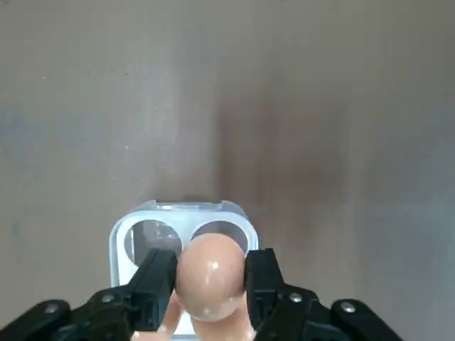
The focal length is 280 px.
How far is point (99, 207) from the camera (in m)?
0.212
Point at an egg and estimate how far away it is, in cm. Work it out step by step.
Location: (210, 266)
Endpoints: (210, 233), (210, 321)
Span in pixels = 321 − 233 = 88 px
True span ≈ 4.0 cm
Depth = focal length × true span ÷ span in pixels = 280 × 4.0 ÷ 88 = 12.7 cm
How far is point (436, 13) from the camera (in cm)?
20.3
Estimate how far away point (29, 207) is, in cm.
20.9
